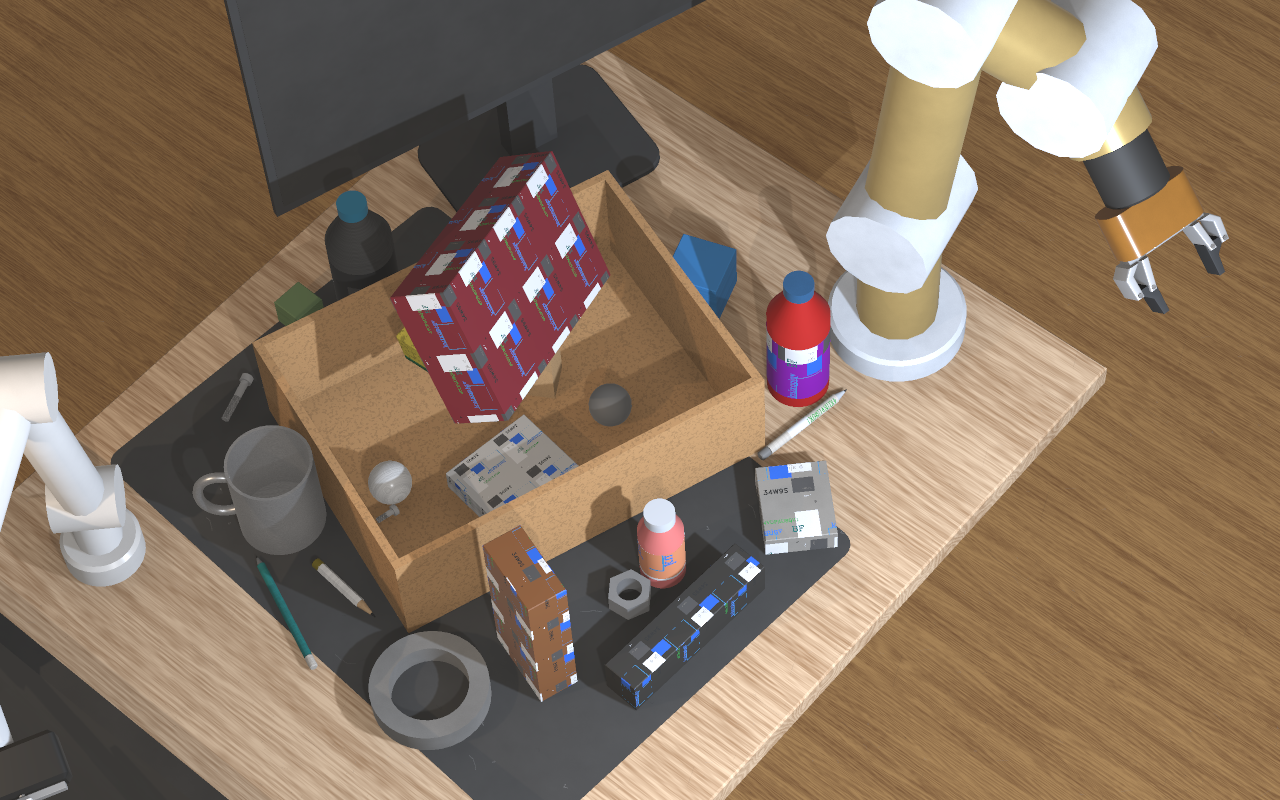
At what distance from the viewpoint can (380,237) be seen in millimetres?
2926

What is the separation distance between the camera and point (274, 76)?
9.229 feet

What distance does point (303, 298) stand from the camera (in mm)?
3020

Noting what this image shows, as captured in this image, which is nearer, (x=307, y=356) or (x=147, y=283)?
(x=307, y=356)

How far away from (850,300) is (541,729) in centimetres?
55.2

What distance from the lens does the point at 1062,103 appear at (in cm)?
261.3

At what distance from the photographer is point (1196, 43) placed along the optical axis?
4351 mm

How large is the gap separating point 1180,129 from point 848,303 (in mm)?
1425

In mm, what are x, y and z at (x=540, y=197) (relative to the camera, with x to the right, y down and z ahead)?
(-96, -195, 2861)

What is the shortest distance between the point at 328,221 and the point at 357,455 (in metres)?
0.298

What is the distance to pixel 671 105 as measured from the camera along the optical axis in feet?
10.450

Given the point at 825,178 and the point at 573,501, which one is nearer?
the point at 573,501

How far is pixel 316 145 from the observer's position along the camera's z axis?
115.08 inches

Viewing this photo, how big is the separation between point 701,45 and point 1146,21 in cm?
178.7

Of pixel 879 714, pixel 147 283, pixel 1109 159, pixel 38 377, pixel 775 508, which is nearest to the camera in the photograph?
pixel 38 377

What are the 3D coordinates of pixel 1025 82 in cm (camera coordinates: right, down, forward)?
(33.9, -27.9, 261.1)

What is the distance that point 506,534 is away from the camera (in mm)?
2693
